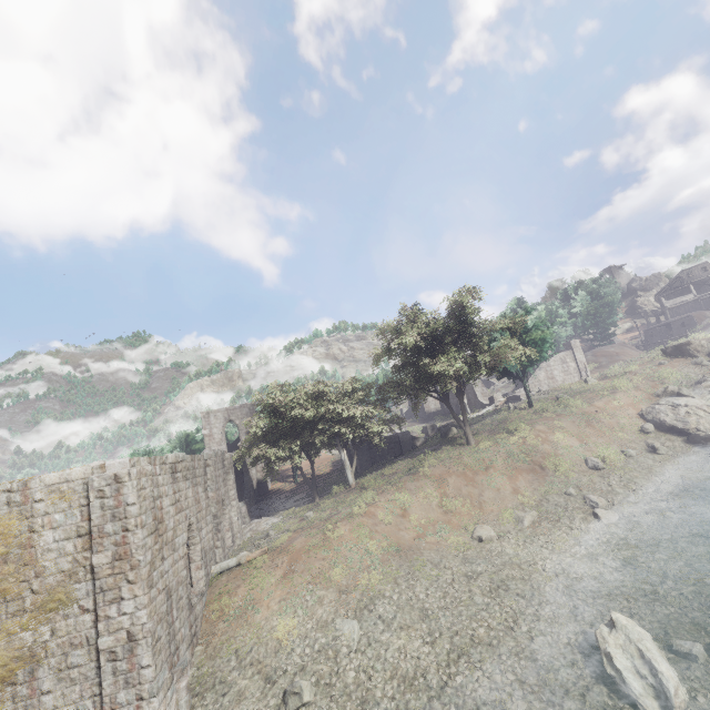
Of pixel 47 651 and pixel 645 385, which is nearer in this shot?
pixel 47 651

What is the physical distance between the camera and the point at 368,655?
40.3ft

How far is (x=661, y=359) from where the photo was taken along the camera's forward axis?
3388cm

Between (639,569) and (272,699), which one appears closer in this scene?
(272,699)

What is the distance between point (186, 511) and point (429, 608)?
35.7 feet

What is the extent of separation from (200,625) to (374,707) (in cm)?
802

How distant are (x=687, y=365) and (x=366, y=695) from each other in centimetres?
3710

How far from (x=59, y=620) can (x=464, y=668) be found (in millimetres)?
12138

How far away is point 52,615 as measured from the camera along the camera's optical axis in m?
10.1

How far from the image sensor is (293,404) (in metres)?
27.4

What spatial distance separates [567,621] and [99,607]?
49.2ft

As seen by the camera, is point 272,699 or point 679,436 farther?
point 679,436

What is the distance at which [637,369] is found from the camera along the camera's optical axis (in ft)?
111

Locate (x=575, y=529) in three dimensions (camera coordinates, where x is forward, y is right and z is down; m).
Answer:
(17.92, 11.12, 8.82)

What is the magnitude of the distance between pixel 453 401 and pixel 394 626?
147 ft

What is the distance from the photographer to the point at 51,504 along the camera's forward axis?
35.0 feet

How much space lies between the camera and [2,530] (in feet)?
33.8

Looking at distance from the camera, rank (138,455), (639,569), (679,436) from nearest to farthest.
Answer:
(639,569) → (679,436) → (138,455)

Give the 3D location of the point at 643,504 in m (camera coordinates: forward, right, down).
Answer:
(19.02, 15.48, 7.99)

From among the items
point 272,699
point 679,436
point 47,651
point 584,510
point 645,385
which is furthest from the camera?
point 645,385

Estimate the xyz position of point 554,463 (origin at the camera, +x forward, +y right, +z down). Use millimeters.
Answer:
(23438, 13147, 7141)

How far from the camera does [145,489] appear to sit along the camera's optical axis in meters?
11.6

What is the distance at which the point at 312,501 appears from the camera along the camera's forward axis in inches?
1188
